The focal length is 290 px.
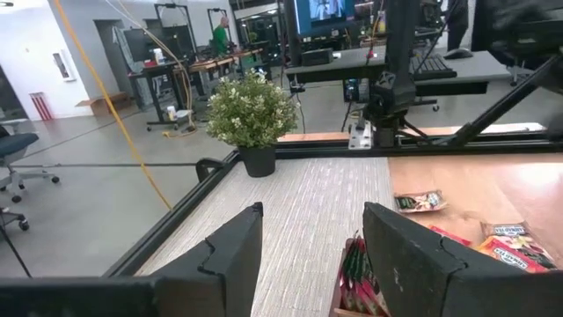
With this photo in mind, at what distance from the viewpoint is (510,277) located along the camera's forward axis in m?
0.044

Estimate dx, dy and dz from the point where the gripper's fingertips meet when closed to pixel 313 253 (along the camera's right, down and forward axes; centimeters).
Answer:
(3.1, 10.8, 28.3)

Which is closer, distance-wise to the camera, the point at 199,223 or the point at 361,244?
the point at 361,244

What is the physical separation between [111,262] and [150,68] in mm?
3171

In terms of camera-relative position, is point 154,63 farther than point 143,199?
Yes

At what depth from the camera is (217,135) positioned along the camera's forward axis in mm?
556

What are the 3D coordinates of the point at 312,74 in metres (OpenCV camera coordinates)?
(0.115, -0.345, 1.133)

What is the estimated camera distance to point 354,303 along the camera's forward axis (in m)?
0.220

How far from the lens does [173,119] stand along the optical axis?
4213mm

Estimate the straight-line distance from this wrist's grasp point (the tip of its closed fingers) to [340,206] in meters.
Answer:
0.390

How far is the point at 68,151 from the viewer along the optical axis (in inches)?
163.55

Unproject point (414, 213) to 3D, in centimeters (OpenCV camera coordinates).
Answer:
(20.3, 8.1, 43.8)

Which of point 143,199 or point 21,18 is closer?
point 143,199

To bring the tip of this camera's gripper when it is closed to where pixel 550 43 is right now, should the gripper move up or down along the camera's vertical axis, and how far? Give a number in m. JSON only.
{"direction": "up", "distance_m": 0.160}

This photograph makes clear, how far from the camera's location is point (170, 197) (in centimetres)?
241.1

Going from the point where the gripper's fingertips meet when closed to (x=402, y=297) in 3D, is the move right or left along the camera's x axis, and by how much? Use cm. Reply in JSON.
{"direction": "right", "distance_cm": 2.2}

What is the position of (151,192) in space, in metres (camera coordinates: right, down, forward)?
(-1.186, 0.281, 2.551)

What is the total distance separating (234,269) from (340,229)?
1.262ft

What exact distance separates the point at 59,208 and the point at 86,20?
3.860 meters

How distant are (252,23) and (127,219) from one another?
4.092 meters

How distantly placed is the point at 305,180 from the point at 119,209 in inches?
90.17

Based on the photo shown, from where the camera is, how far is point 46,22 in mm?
4901

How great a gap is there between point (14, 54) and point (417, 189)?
718.2cm

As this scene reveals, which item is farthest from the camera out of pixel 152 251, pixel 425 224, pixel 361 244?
pixel 152 251

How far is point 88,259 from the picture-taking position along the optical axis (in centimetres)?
180.7

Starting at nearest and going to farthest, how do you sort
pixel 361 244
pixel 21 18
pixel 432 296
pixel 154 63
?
pixel 432 296 < pixel 361 244 < pixel 154 63 < pixel 21 18

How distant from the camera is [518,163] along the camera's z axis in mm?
523
